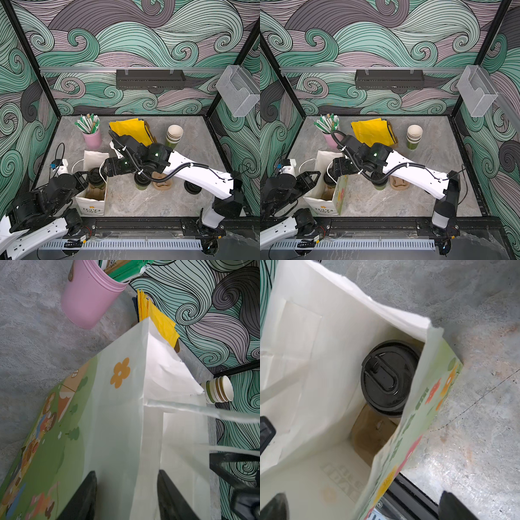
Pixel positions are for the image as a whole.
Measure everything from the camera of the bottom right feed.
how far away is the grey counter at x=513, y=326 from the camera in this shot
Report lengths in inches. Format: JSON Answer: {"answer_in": 12.0}
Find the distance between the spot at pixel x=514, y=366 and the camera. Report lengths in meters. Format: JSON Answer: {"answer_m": 0.304}
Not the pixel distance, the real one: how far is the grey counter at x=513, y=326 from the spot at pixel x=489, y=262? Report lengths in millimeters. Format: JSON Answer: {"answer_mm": 98}
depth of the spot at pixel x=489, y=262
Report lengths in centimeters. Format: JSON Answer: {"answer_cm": 32.0}
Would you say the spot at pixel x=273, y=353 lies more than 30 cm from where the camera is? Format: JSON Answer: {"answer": false}
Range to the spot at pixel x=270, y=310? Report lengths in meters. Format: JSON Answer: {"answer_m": 0.125}
